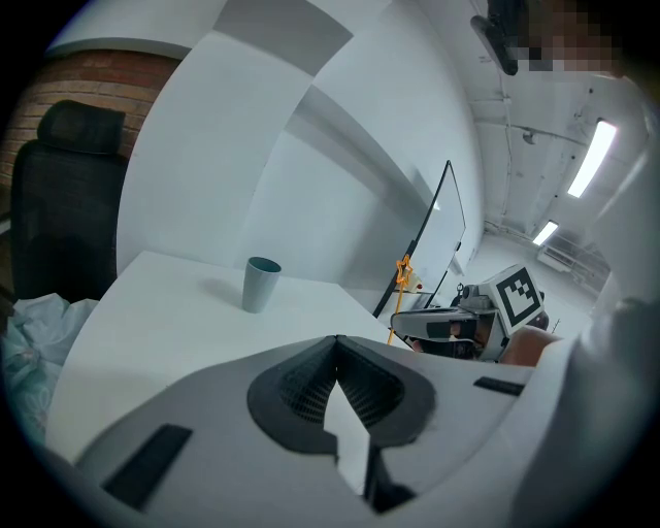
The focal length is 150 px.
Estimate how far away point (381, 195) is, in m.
0.940
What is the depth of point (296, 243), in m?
0.769
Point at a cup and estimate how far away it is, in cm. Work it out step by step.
Position in the image: (262, 272)
Edge pixels: (244, 281), (273, 290)
Span in pixels = √((273 - 244)² + (290 - 281)²) = 30 px
Actual span ≈ 6.5 cm
Distance from the camera = focal length × actual span / span in pixels = 150 × 6.5 / 30 = 32.5 cm
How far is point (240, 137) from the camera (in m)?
0.333
